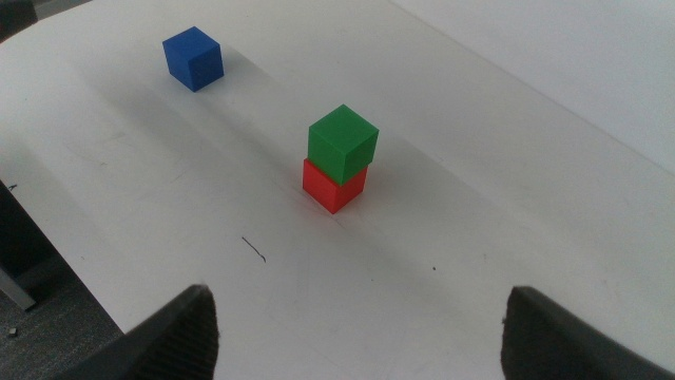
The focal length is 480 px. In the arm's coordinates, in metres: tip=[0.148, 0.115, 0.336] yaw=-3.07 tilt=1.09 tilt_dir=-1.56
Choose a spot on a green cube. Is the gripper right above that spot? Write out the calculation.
Green cube: at (344, 143)
Spot straight below the gripper: below the image
Error right in the image ≈ 0.020 m
Error up in the image ≈ 0.281 m
Image right, in the arm's axes = (cos(yaw), sin(yaw)) = (cos(-3.07), sin(-3.07)) = (-0.997, -0.072)
Image up, in the arm's axes = (-sin(yaw), cos(yaw)) = (0.072, -0.997)
Move = error right × image right + error up × image up = 0.020 × (-0.997, -0.072) + 0.281 × (0.072, -0.997) = (0.000, -0.282) m
New position = tip + move = (0.148, 0.115) + (0.000, -0.282) = (0.148, -0.167) m
Distance to move = √(0.000² + (-0.282)²) = 0.282 m
Lined up (within 0.02 m)? 0.282 ≥ 0.02, so no
